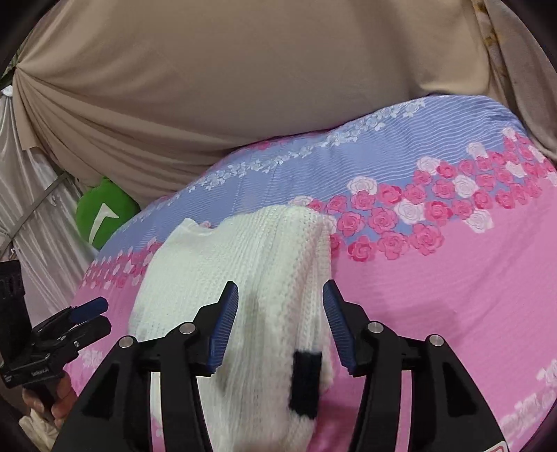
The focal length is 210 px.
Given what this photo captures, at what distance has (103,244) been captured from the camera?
0.708 m

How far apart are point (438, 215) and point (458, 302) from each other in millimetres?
96

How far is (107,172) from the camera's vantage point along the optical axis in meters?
0.595

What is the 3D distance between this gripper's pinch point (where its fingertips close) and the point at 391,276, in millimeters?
106

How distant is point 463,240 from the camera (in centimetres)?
14.8

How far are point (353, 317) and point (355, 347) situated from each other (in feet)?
0.058

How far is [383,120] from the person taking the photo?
295mm

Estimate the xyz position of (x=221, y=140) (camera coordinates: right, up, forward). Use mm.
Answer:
(-140, 225, 479)

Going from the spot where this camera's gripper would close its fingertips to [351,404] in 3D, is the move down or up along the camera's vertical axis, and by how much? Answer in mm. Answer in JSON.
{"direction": "down", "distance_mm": 91}

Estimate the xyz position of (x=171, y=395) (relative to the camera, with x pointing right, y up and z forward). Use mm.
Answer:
(-32, -49, 44)

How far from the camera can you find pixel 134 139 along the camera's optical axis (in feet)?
1.562

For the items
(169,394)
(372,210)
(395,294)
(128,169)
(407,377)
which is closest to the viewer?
(169,394)

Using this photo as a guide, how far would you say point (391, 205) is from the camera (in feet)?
0.705

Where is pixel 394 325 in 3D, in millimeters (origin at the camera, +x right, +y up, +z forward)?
(91, -74, 142)

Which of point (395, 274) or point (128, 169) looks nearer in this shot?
point (395, 274)

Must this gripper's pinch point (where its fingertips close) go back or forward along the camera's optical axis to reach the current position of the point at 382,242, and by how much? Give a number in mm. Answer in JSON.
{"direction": "forward", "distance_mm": 66}

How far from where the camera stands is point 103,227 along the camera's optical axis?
2.227 feet

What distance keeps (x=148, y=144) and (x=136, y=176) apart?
173mm

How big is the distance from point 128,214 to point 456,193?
978mm

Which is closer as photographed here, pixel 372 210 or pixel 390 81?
pixel 372 210

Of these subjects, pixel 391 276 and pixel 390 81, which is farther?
pixel 390 81

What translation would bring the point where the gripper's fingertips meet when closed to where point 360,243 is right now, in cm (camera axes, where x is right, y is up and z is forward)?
(8.1, 2.6, 7.8)

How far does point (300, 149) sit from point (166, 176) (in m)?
0.464

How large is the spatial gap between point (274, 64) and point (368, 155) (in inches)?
9.96

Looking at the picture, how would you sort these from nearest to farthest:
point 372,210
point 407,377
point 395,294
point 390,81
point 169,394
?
1. point 169,394
2. point 407,377
3. point 395,294
4. point 372,210
5. point 390,81

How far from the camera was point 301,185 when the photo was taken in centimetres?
32.4

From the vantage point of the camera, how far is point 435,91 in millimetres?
252
